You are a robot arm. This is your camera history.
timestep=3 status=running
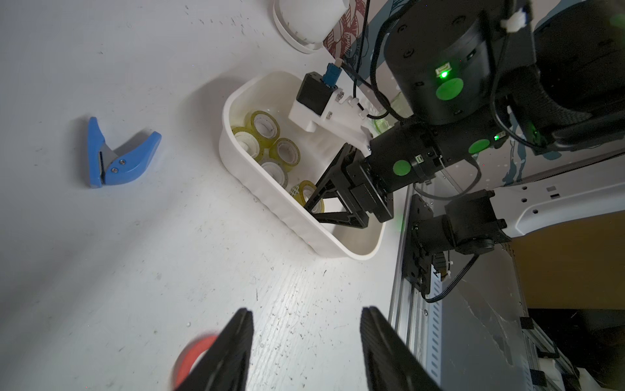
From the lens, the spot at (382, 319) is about 0.084 m away.
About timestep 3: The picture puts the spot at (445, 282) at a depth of 0.459 m.
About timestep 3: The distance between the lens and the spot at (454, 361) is 0.397 m.
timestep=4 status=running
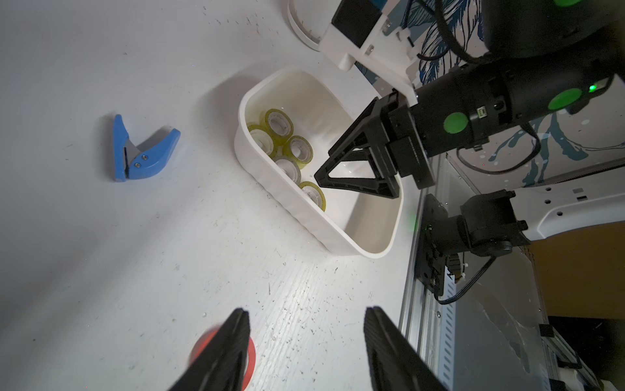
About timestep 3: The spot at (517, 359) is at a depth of 0.537 m.
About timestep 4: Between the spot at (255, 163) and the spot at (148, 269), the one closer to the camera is the spot at (148, 269).
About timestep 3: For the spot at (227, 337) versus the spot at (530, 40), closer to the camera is the spot at (227, 337).
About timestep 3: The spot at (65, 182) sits 0.184 m from the camera.
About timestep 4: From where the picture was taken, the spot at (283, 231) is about 0.280 m away.
